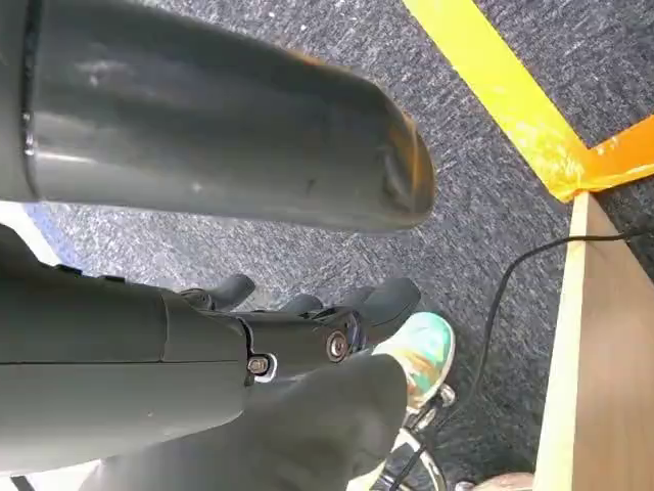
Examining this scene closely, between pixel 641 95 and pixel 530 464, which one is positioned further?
pixel 530 464

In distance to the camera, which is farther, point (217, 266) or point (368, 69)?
point (217, 266)

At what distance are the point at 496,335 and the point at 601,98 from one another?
38.3 cm

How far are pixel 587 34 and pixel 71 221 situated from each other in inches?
49.36

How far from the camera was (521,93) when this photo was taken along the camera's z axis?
24.14 inches

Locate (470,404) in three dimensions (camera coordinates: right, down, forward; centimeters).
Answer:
(26.2, 29.3, 82.9)

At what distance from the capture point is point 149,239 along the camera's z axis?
108.6 cm

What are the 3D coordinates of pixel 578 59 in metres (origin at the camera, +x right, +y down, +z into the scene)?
(0.313, -0.232, 0.572)

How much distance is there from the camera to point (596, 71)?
22.41 inches

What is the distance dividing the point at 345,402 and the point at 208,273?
0.619 m

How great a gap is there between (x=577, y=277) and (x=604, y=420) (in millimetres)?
153

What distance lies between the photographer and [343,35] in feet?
2.272

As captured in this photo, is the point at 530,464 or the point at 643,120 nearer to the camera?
the point at 643,120

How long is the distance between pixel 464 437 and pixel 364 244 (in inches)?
16.60

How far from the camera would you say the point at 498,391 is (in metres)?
0.791

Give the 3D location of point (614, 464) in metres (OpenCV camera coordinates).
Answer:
(0.158, 0.121, 0.253)

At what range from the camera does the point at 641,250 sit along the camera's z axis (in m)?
0.613

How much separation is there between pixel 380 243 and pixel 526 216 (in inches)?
9.38

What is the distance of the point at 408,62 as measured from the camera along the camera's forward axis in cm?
66.5

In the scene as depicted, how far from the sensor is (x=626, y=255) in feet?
1.916

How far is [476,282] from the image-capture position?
29.12 inches
